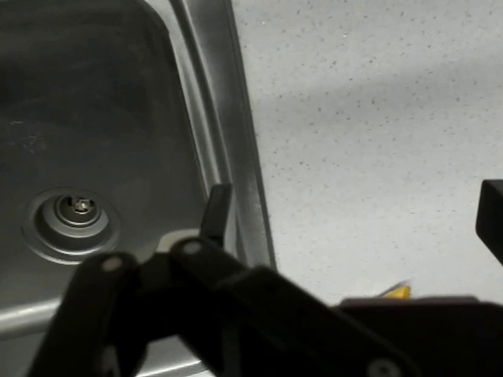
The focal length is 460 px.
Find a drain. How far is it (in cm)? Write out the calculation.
Location: (71, 223)
Edge pixels: (22, 225), (119, 225)
Span in pixels = 119 − 22 = 97 px
Real span ≈ 11.2 cm
Depth = focal length × real span ÷ span in pixels = 460 × 11.2 ÷ 97 = 53.1 cm
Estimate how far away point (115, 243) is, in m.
0.583
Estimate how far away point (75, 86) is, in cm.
46.8
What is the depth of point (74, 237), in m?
0.583
